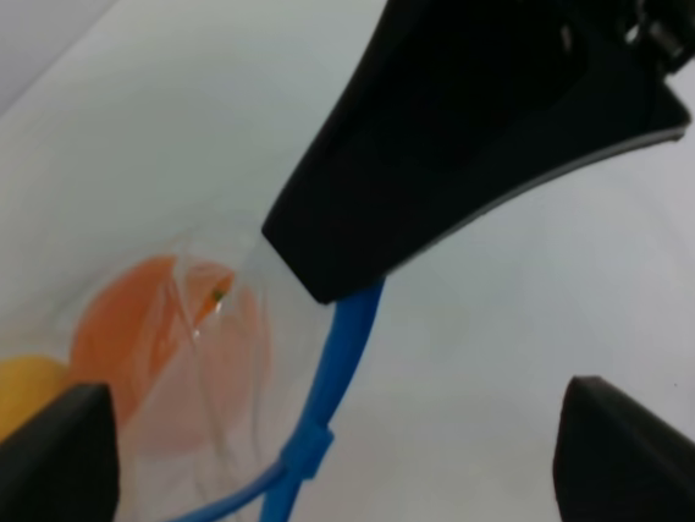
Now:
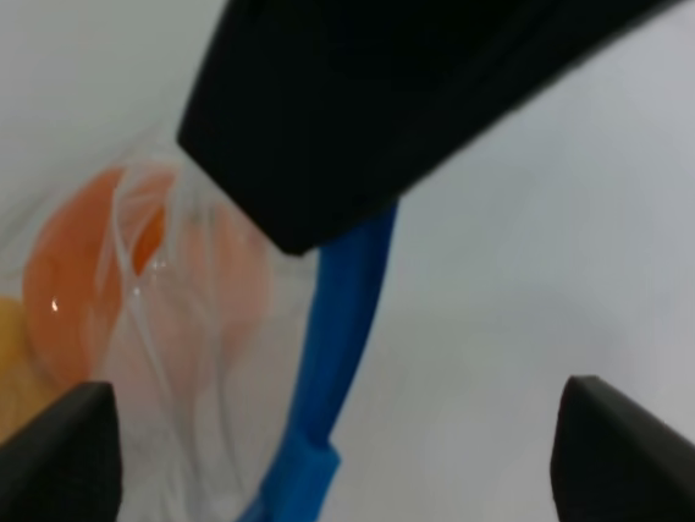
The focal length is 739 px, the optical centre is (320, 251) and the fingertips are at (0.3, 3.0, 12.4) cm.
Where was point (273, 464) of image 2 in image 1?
[290, 438]
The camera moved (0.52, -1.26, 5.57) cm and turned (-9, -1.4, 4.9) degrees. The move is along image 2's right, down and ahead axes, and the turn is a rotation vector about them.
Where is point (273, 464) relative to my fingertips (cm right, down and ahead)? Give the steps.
Same point in image 1: (290, 438)
Lens distortion: small
Corrected for the turn = (290, 438) rotated by (9, 1.4, -4.9) degrees = (319, 319)
Shift in y = 319 - 464 = -145 px
Pixels from centre = 319 - 251 = 68 px
Depth = (focal length * move down - pixels from centre * move ahead) / shift = (739 * (-1.26) - 68 * 5.57) / (-145) = (-931.14 - 378.76) / (-145) = -1309.9 / (-145) = 9.0 cm
Right of the camera = (x - centre x) * depth / focal length = (273 - 320) * 9.0 / 739 = -0.6 cm
Down from the camera = (y - centre y) * depth / focal length = (464 - 251) * 9.0 / 739 = 2.6 cm
Offset = (right, down, depth) - fingertips = (-0.6, 2.6, 9.0) - (0.3, 3.0, 12.4) = (-0.9, -0.4, -3.4) cm
Between the fingers? maybe
